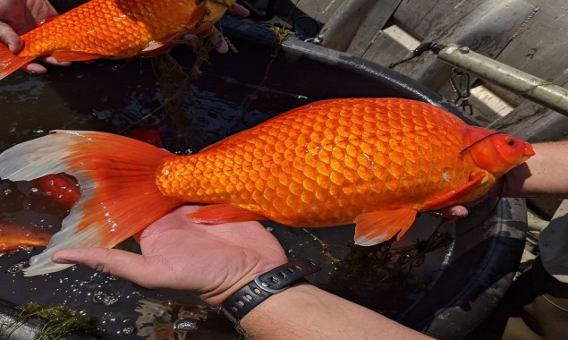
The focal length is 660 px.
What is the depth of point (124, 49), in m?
0.613
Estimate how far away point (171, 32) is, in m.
0.611
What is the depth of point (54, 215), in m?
0.623
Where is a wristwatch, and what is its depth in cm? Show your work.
Pixel: (266, 287)
Edges: (223, 311), (312, 262)
Apparent size = √((312 - 223)² + (311 - 262)²) = 102 px
Real size ≈ 7.0 cm
Depth = focal length × real size / apparent size = 660 × 7.0 / 102 = 45.3 cm
